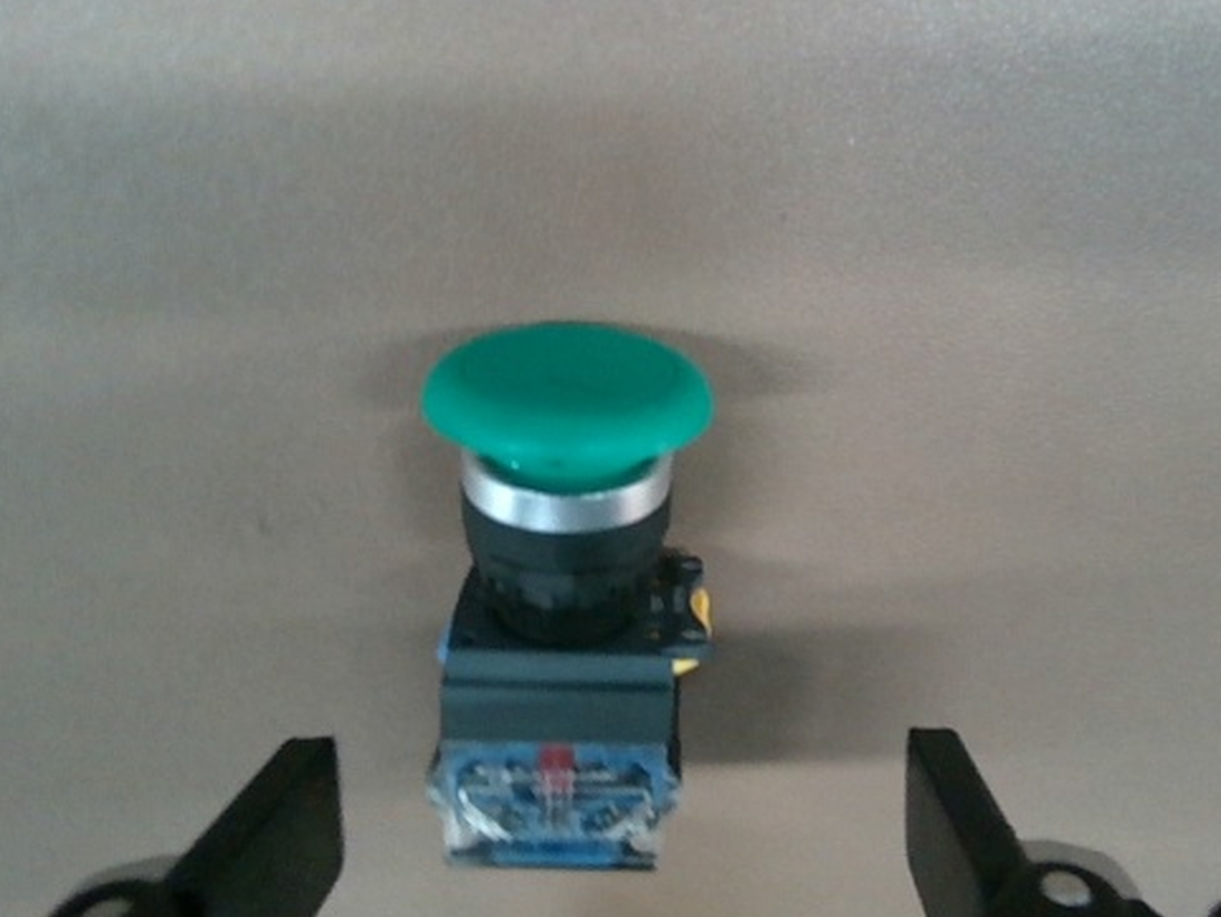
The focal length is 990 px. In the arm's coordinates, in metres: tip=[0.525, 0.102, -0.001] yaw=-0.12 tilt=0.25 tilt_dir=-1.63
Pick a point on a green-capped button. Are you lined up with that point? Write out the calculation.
Green-capped button: pixel (566, 406)
Going straight down, the gripper lands at: (627, 757)
Gap right in the image ≈ -0.005 m
Gap up in the image ≈ 0.068 m
Image right, in the arm's axes = (cos(yaw), sin(yaw)) = (cos(-0.12), sin(-0.12)) = (0.993, -0.120)
Image up, in the arm's axes = (-sin(yaw), cos(yaw)) = (0.120, 0.993)
Move = gap right × image right + gap up × image up = -0.005 × (0.993, -0.120) + 0.068 × (0.120, 0.993) = (0.003, 0.068) m
Target = tip + move = (0.525, 0.102) + (0.003, 0.068) = (0.528, 0.170) m
Distance to move = √(0.003² + 0.068²) = 0.068 m
Lined up (within 0.02 m)? 0.068 ≥ 0.02, so no
